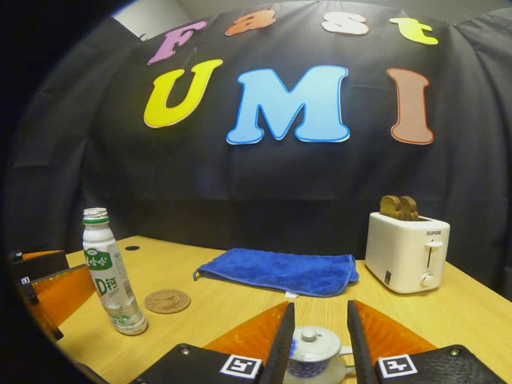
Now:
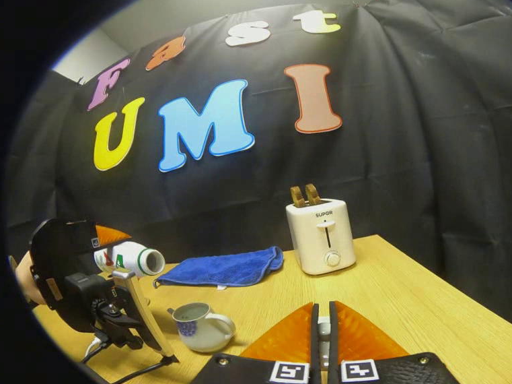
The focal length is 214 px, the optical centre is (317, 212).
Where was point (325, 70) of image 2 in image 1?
[425, 81]
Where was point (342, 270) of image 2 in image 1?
[428, 292]
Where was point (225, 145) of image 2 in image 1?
[314, 132]
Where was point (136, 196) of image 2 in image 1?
[188, 165]
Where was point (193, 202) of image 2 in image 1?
[260, 186]
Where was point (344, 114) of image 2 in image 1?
[436, 130]
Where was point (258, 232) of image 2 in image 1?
[324, 235]
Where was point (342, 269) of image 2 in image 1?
[428, 290]
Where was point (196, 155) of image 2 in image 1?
[277, 134]
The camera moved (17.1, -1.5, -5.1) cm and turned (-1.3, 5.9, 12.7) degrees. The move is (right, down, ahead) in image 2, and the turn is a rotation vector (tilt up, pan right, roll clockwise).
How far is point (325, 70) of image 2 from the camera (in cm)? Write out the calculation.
Match in image 1: (425, 81)
Lens distortion: too large to triangulate
Estimated depth ~ 64.7 cm
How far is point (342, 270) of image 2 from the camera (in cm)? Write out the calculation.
Match in image 1: (428, 292)
Lens distortion: too large to triangulate
Estimated depth ~ 45.6 cm
